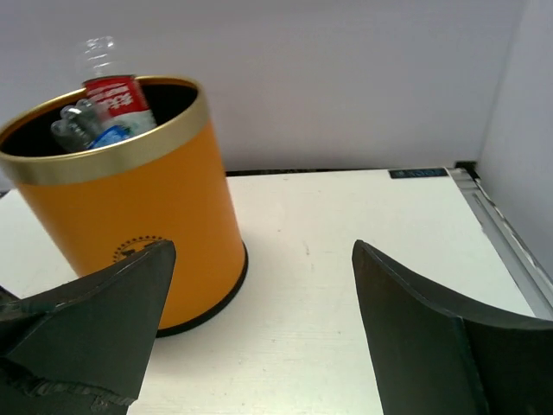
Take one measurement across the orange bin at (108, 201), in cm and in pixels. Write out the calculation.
Real span: about 20.2 cm
Edges: (48, 233), (227, 185)
Span in pixels = sqrt((227 - 48)^2 + (233 - 185)^2) = 185 px
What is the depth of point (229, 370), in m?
0.396
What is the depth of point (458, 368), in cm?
6.6
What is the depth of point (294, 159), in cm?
73.5
